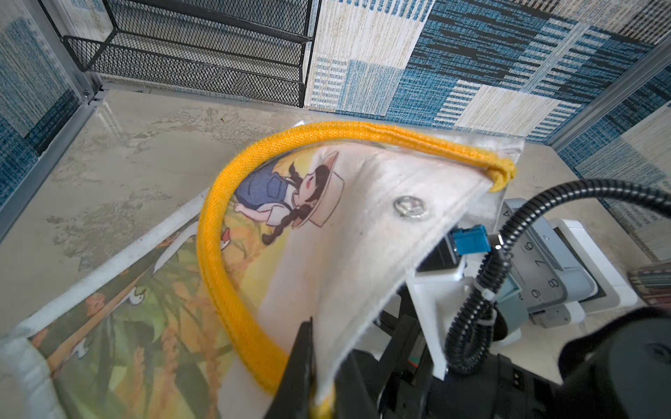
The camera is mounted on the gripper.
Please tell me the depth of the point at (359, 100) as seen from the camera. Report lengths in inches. 22.6 inches
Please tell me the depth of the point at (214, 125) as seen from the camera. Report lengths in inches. 17.9 inches
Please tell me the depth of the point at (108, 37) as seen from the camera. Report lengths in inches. 15.6 inches
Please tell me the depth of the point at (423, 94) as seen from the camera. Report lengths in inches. 22.6 inches
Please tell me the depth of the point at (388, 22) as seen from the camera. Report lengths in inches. 17.7 inches
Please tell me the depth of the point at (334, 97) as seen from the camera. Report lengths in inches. 22.1 inches
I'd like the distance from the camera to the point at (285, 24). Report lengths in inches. 16.8 inches
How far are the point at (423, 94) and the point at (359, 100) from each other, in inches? 6.2 inches
